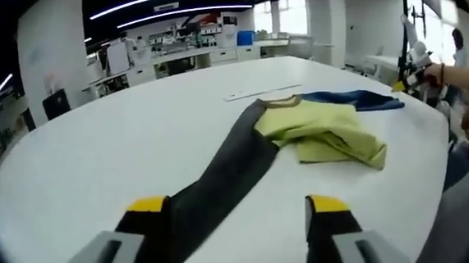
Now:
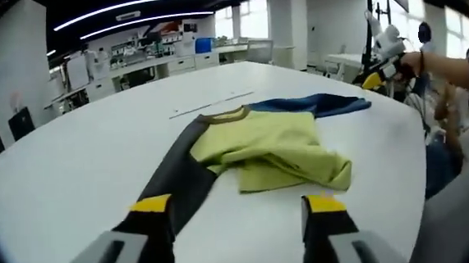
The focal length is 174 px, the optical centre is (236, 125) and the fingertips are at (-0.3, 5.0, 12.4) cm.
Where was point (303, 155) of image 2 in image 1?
[353, 135]
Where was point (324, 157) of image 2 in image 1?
[367, 139]
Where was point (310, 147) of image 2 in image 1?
[357, 130]
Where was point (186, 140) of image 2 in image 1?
[248, 119]
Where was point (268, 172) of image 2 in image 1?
[321, 148]
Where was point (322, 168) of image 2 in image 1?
[364, 148]
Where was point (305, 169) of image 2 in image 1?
[353, 147]
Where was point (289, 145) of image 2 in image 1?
[342, 126]
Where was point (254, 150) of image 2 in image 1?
[314, 128]
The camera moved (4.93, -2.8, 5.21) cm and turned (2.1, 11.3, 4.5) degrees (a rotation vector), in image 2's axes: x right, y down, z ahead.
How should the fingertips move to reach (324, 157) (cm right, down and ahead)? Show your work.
Match in image 1: (367, 139)
Lens distortion: too large to triangulate
Depth by eye ≈ 20.5 cm
Right of the camera ≈ 11.6 cm
Down from the camera ≈ 4.2 cm
Offset = (right, down, depth) - fingertips = (11.6, 4.2, 20.5) - (-0.3, 5.0, 12.4) = (11.9, -0.8, 8.1) cm
Between the fingers? no
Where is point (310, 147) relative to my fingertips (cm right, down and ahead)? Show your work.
Match in image 1: (357, 130)
Lens distortion: too large to triangulate
Depth by eye ≈ 21.8 cm
Right of the camera ≈ 10.1 cm
Down from the camera ≈ 3.0 cm
Offset = (right, down, depth) - fingertips = (10.1, 3.0, 21.8) - (-0.3, 5.0, 12.4) = (10.4, -2.0, 9.4) cm
Between the fingers? no
